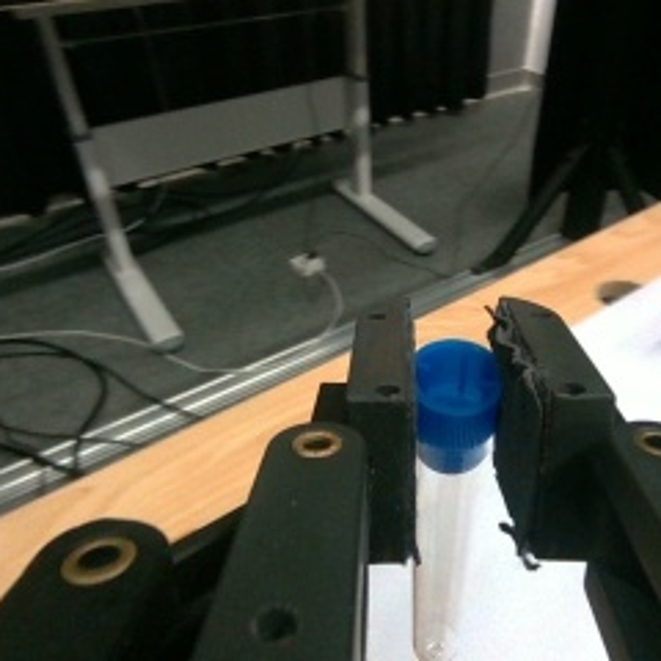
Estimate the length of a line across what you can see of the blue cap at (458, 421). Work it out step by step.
Physical span ≈ 2.2 cm
Edges: (458, 340), (458, 472)
Span in pixels = 472 − 340 = 132 px
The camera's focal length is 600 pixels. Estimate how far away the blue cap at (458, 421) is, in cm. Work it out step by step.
Distance = focal length × physical span ÷ span in pixels = 600 × 2.2 ÷ 132 = 10.0 cm
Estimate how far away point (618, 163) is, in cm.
154.6
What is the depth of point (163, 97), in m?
1.686
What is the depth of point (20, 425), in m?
1.206
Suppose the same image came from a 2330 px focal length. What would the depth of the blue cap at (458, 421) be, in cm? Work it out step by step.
Distance = focal length × physical span ÷ span in pixels = 2330 × 2.2 ÷ 132 = 38.8 cm
